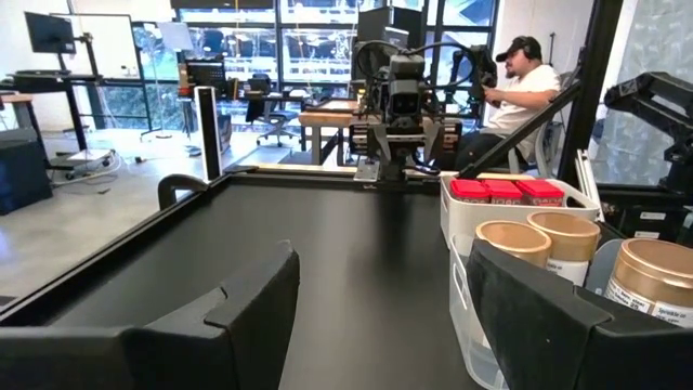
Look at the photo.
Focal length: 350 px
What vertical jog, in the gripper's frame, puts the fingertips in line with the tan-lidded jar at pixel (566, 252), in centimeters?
down by 8.8
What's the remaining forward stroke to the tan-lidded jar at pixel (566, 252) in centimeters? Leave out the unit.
16.5
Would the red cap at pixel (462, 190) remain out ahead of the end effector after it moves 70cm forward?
no
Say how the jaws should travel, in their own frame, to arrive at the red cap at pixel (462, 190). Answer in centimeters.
right by 15.0, down by 10.3, forward by 37.8
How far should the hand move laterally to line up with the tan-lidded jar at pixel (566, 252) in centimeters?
right by 17.3
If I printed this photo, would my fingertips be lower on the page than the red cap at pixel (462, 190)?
yes
